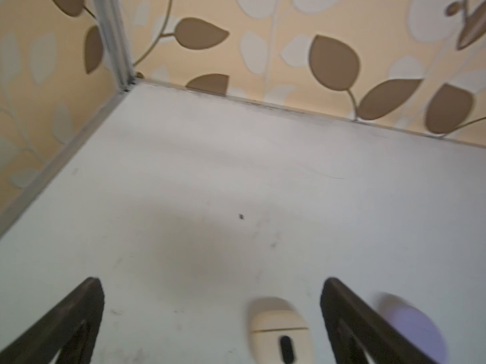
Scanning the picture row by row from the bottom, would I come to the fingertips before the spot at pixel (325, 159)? yes
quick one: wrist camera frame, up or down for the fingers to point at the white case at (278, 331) down
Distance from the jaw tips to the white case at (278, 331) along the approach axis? 5.2 cm
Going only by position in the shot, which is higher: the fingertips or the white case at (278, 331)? the fingertips
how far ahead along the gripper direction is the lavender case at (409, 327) 5.8 cm
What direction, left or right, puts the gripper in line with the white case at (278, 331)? right
